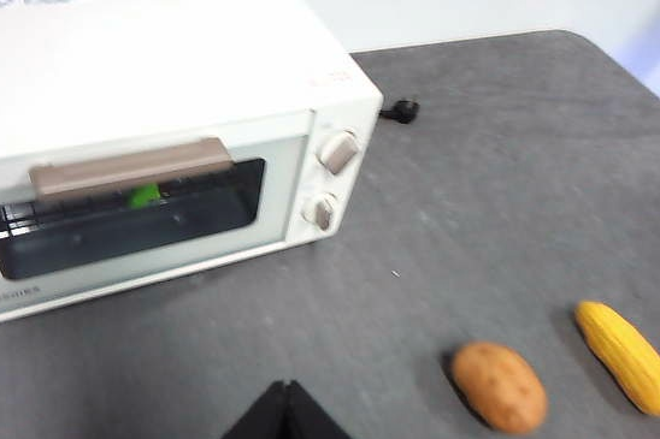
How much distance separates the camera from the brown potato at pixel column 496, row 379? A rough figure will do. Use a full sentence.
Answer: The depth of the brown potato at pixel column 496, row 379 is 19 inches.
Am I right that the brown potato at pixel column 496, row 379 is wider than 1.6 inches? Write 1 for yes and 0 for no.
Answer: 1
